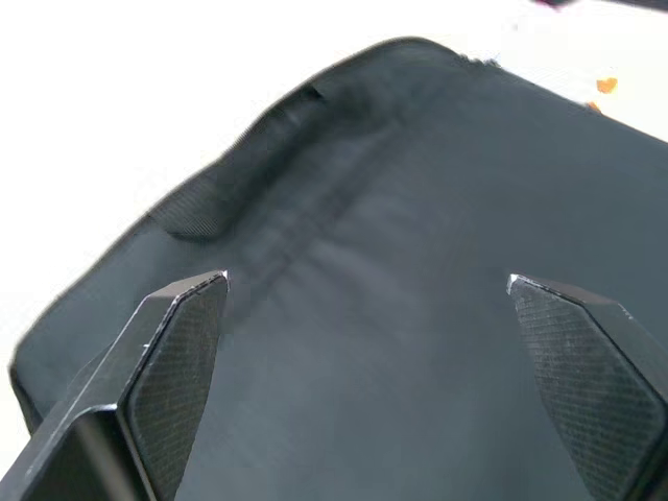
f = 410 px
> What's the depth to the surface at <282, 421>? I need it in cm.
19.8 cm
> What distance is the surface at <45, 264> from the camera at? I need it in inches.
10.2 in
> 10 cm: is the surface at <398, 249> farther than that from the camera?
yes
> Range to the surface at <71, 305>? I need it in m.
0.239 m
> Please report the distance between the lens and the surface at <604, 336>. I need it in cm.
7.0 cm
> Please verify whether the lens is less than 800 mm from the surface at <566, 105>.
yes
